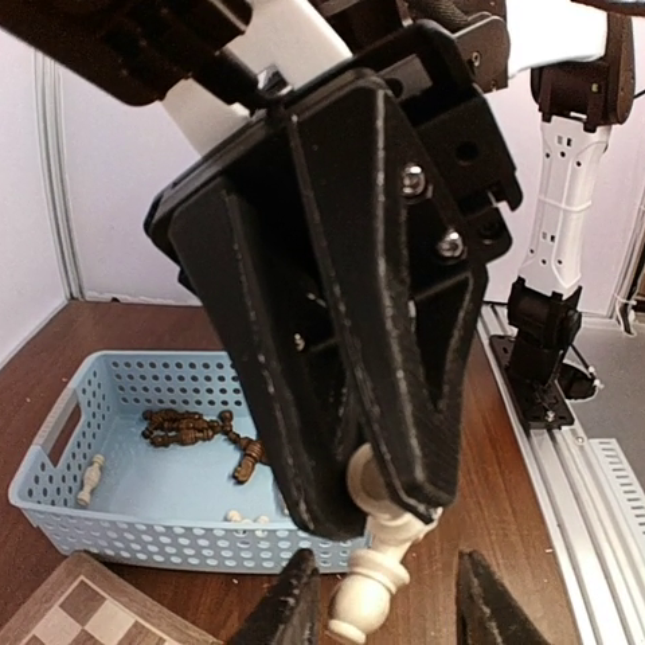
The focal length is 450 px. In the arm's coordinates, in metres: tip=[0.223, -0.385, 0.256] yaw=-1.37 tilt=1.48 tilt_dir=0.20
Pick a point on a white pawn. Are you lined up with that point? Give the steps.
White pawn: pixel (93, 473)
Spot straight below the gripper: (390, 569)
Gap right in the picture ≈ -0.273 m
Gap up in the picture ≈ 0.188 m
Picture right, in the arm's axes = (cos(yaw), sin(yaw)) = (cos(-1.37), sin(-1.37)) = (0.199, -0.980)
Picture up, in the arm's axes = (-sin(yaw), cos(yaw)) = (0.980, 0.199)
Move = gap right * picture right + gap up * picture up = -0.273 * (0.199, -0.980) + 0.188 * (0.980, 0.199) = (0.130, 0.305) m
New position = tip + move = (0.223, -0.385) + (0.130, 0.305) = (0.353, -0.080) m
Length of the move = sqrt(0.130^2 + 0.305^2) = 0.332 m
Lined up (within 0.02 m)? 0.332 >= 0.02, so no
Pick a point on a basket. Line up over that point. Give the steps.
Basket: pixel (161, 500)
Spot straight below the gripper: (390, 569)
Gap right in the picture ≈ -0.197 m
Gap up in the picture ≈ 0.184 m
Picture right, in the arm's axes = (cos(yaw), sin(yaw)) = (cos(-1.37), sin(-1.37)) = (0.199, -0.980)
Picture up, in the arm's axes = (-sin(yaw), cos(yaw)) = (0.980, 0.199)
Move = gap right * picture right + gap up * picture up = -0.197 * (0.199, -0.980) + 0.184 * (0.980, 0.199) = (0.141, 0.230) m
New position = tip + move = (0.223, -0.385) + (0.141, 0.230) = (0.364, -0.155) m
Length of the move = sqrt(0.141^2 + 0.230^2) = 0.270 m
Lined up to begin with (within 0.02 m)? 0.270 >= 0.02, so no
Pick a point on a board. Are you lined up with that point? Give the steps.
Board: pixel (83, 605)
Spot straight below the gripper: (390, 569)
Gap right in the picture ≈ -0.212 m
Gap up in the picture ≈ 0.054 m (measured in the arm's xy plane; from this camera angle, the point appears below the landing spot)
Picture right, in the arm's axes = (cos(yaw), sin(yaw)) = (cos(-1.37), sin(-1.37)) = (0.199, -0.980)
Picture up, in the arm's axes = (-sin(yaw), cos(yaw)) = (0.980, 0.199)
Move = gap right * picture right + gap up * picture up = -0.212 * (0.199, -0.980) + 0.054 * (0.980, 0.199) = (0.011, 0.219) m
New position = tip + move = (0.223, -0.385) + (0.011, 0.219) = (0.234, -0.166) m
Length of the move = sqrt(0.011^2 + 0.219^2) = 0.219 m
Lined up (within 0.02 m)? 0.219 >= 0.02, so no
